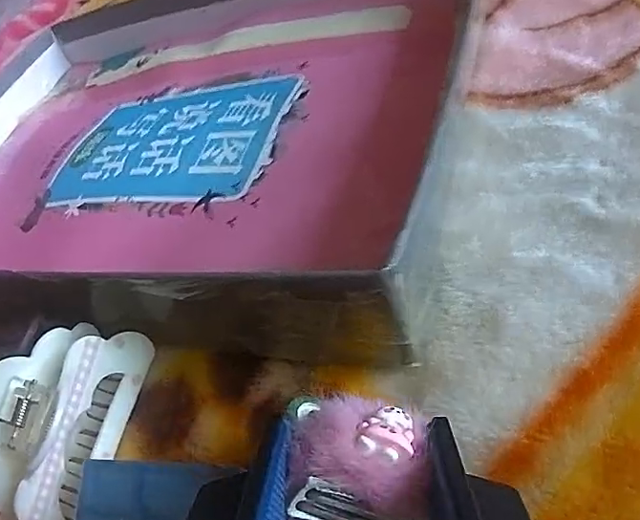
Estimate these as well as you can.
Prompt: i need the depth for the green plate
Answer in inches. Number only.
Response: Not found.

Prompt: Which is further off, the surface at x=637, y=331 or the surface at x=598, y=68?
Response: surface at x=598, y=68

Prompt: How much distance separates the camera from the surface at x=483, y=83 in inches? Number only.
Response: 9.4

